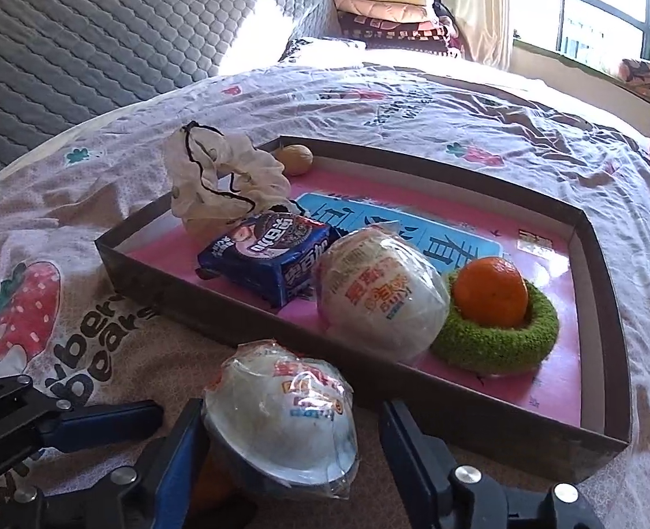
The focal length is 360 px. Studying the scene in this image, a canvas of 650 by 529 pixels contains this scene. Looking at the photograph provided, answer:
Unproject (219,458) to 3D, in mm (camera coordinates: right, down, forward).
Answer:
(-30, 55, 88)

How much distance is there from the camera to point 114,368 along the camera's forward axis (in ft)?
0.501

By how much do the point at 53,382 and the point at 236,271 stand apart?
0.125 m

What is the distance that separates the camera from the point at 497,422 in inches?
4.31

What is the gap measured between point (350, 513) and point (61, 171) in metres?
0.491

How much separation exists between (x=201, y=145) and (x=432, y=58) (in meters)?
1.346

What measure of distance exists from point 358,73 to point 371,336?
777 millimetres

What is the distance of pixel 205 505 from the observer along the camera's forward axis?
9.3cm

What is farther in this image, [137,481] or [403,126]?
[403,126]

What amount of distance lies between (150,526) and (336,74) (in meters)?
0.820

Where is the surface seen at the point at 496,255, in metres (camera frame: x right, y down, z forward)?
(0.122, -0.010, 0.232)

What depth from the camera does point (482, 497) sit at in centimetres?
6.0

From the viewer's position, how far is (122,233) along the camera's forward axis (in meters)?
0.213

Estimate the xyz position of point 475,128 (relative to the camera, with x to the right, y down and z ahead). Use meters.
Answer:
(0.230, -0.212, 0.481)

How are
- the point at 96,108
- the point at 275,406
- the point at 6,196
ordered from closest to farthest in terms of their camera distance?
1. the point at 275,406
2. the point at 6,196
3. the point at 96,108

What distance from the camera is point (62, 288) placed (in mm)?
193

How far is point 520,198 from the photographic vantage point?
0.270 meters

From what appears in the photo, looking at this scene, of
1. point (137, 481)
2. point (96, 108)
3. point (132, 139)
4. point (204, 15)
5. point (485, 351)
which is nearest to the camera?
point (137, 481)

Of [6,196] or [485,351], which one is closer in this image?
[485,351]

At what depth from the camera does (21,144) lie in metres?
0.475

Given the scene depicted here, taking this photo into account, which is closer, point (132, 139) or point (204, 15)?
point (132, 139)

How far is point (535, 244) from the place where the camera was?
0.800 feet

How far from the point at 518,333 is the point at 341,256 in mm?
86
